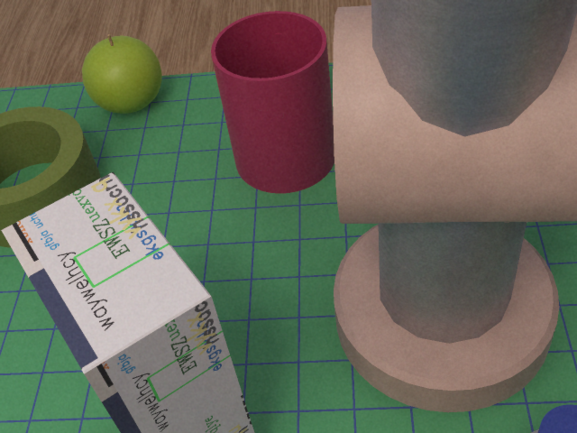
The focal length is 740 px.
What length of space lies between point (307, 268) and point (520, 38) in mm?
291

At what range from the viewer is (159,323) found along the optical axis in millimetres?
307

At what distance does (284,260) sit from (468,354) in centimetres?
15.9

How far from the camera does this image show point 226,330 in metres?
0.502

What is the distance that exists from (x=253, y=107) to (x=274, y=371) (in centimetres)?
18.2

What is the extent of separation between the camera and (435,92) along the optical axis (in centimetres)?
29.4

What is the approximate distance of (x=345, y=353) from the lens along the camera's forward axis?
47.4cm

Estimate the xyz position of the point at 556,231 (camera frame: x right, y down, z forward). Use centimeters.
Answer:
(19.2, 1.1, 52.8)

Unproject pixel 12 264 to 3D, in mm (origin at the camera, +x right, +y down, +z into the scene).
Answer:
(-211, 37, 562)

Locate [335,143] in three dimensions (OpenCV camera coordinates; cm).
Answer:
(2.0, -3.1, 31.7)

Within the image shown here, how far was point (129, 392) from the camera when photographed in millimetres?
321

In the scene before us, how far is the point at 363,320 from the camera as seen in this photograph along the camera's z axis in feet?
1.491

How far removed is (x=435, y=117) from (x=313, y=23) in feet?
0.839

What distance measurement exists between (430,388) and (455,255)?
0.303ft

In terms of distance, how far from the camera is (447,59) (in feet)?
0.912

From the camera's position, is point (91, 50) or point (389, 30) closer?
point (389, 30)

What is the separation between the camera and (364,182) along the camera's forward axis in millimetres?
325

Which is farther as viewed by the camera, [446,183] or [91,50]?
[91,50]

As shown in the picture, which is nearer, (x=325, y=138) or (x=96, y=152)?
(x=325, y=138)

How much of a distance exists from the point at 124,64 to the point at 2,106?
0.500ft

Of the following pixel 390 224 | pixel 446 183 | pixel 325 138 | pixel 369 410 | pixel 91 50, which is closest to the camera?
pixel 446 183

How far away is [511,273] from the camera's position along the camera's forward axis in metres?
0.413

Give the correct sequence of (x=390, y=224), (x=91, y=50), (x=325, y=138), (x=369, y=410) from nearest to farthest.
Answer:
(x=390, y=224) → (x=369, y=410) → (x=325, y=138) → (x=91, y=50)
